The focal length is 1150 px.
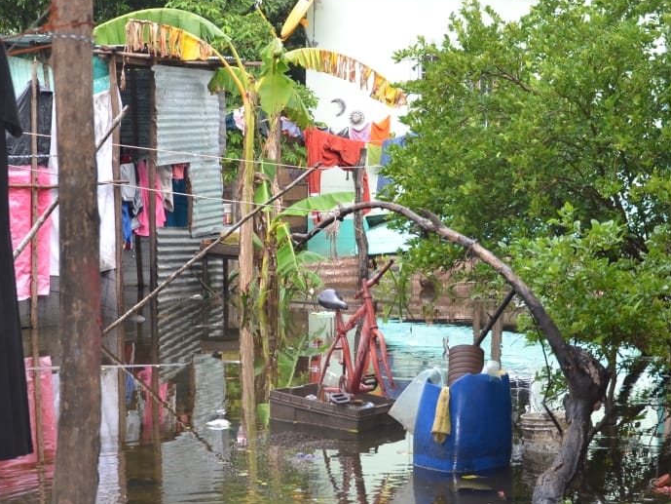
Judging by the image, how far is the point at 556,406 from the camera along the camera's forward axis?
12.0m

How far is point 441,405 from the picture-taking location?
30.1 ft

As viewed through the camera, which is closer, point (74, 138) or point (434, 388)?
point (74, 138)

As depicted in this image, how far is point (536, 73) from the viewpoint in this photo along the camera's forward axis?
33.4 ft

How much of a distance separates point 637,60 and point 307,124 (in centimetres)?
1064

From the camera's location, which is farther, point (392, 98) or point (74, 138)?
point (392, 98)

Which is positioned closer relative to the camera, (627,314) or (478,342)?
(627,314)

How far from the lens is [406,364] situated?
14575 millimetres

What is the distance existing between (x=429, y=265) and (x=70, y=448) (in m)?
6.68

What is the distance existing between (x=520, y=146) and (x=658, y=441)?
10.3 ft

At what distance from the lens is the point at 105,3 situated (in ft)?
78.6

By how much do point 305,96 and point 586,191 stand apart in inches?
569

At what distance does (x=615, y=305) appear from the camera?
829cm

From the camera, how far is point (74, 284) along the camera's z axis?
13.5ft

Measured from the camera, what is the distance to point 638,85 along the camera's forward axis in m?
9.55

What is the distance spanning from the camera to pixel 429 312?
787 inches

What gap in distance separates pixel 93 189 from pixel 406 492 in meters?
5.23

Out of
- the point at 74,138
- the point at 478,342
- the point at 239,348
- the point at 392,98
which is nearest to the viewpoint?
the point at 74,138

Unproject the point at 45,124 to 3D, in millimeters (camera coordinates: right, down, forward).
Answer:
(-4420, -1939, 17524)

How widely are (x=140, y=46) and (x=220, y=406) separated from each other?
7486mm

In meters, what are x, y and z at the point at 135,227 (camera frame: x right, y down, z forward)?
(-3.62, -0.44, 20.81)

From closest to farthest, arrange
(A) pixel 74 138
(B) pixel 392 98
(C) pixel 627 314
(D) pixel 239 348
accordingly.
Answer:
(A) pixel 74 138, (C) pixel 627 314, (D) pixel 239 348, (B) pixel 392 98

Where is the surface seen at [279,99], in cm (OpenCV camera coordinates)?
(-84, -224, 1707)
